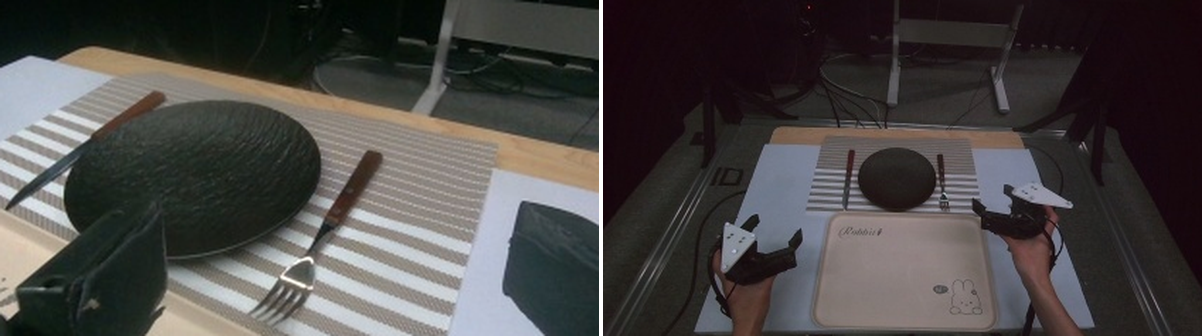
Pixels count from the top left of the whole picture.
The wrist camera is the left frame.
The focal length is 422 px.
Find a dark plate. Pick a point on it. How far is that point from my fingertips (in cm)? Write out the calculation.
Where the fingertips would meet: pixel (326, 224), depth ≈ 11.2 cm
Dark plate: pixel (203, 176), depth ≈ 36.3 cm
Ahead = object depth - fingertip depth = 36.3 - 11.2 = 25.1 cm
Right of the fingertips ≈ -8.6 cm
Down from the fingertips ≈ -2.7 cm
Total distance = sqrt(ahead^2 + right^2 + down^2) = sqrt(25.1^2 + (-8.6)^2 + (-2.7)^2) = 26.7 cm
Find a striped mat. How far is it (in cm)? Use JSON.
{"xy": [425, 259], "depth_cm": 29.8}
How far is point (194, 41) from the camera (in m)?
1.52
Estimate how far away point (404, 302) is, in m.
0.27
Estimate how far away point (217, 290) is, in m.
0.28
